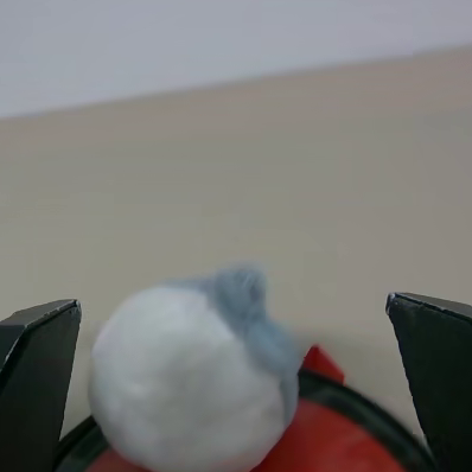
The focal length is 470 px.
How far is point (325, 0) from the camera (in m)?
0.529
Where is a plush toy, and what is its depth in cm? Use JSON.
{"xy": [193, 378], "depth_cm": 14.5}
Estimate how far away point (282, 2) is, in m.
0.545
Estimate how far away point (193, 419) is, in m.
0.150
